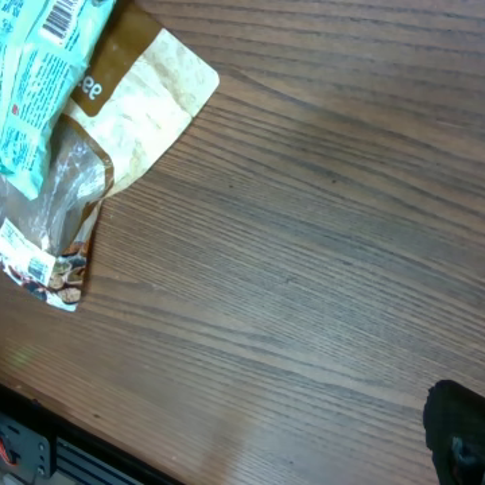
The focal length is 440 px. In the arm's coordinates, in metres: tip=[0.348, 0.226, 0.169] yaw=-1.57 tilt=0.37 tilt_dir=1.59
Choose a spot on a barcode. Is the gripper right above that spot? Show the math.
Barcode: pixel (57, 24)
Going straight down, the gripper lands at: (332, 179)
Error right in the picture ≈ -0.149 m
Error up in the picture ≈ 0.078 m
Picture right, in the arm's axes = (cos(yaw), sin(yaw)) = (cos(-1.57), sin(-1.57)) = (0.001, -1.000)
Picture up, in the arm's axes = (-sin(yaw), cos(yaw)) = (1.000, 0.001)
Move = error right × picture right + error up × picture up = -0.149 × (0.001, -1.000) + 0.078 × (1.000, 0.001) = (0.078, 0.149) m
New position = tip + move = (0.348, 0.226) + (0.078, 0.149) = (0.426, 0.375) m
Distance to move = √(0.078² + 0.149²) = 0.168 m
Lined up (within 0.02 m)? 0.168 ≥ 0.02, so no
